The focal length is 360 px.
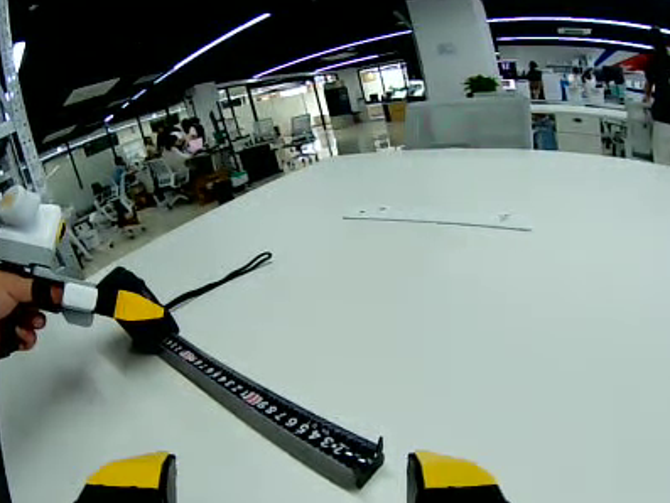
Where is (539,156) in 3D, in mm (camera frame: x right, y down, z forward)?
(544, -262, 814)

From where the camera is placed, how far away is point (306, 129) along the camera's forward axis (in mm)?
5579

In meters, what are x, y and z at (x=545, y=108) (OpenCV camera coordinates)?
(1.934, -1.328, 2.654)

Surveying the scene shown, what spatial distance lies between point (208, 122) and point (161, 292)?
5767mm

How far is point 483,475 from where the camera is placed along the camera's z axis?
7.9 centimetres

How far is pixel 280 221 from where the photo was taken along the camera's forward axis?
0.65 metres

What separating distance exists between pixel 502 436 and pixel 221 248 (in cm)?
51.5

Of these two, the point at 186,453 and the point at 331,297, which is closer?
the point at 186,453

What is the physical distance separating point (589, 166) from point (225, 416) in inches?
34.93

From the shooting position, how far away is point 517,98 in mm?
916

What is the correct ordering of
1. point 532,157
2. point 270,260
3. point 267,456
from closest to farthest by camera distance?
point 267,456
point 270,260
point 532,157

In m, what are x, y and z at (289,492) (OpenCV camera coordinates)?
(-0.023, 0.137, 0.169)

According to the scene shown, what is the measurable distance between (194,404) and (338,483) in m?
0.14

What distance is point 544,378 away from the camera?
0.21m

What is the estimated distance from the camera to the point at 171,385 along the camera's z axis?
275mm

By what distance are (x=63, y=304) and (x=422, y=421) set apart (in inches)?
12.16

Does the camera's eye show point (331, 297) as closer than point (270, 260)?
Yes

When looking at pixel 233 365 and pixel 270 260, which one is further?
pixel 270 260

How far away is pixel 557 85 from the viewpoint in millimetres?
4057

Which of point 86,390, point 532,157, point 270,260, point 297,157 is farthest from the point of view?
point 297,157

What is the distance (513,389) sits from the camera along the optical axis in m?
0.21

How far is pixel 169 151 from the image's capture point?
4.68m

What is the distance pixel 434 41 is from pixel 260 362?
5.57m
